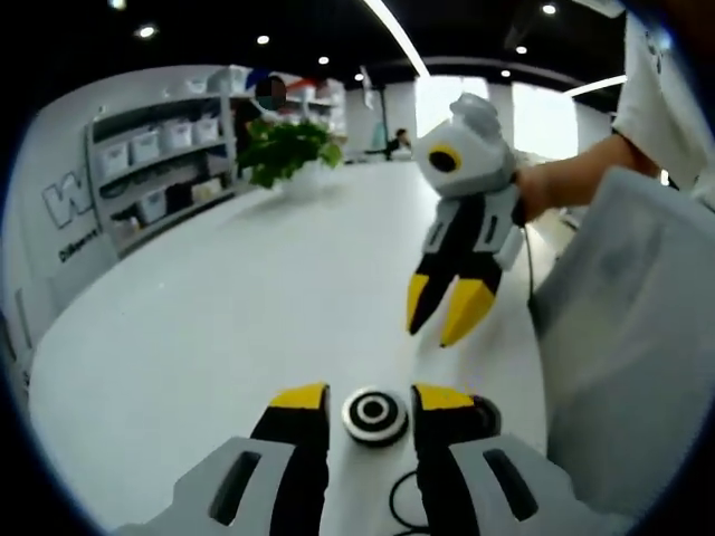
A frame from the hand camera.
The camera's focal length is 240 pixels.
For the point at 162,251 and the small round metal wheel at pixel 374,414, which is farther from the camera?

point at 162,251

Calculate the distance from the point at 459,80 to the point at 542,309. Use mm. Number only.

5447

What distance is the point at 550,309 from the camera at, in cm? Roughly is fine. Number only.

19

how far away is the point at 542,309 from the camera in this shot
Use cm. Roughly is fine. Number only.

21

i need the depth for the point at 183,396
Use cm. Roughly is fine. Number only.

15

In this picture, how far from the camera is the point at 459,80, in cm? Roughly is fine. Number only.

340

